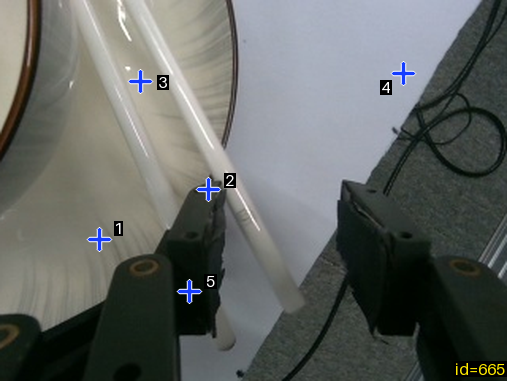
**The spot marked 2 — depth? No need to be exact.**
Roughly 4 in

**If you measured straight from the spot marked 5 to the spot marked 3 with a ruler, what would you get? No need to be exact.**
Roughly 3 in

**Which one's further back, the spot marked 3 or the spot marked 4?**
The spot marked 4

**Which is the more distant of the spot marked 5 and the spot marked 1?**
The spot marked 1

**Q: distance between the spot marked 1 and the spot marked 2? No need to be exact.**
Roughly 2 in

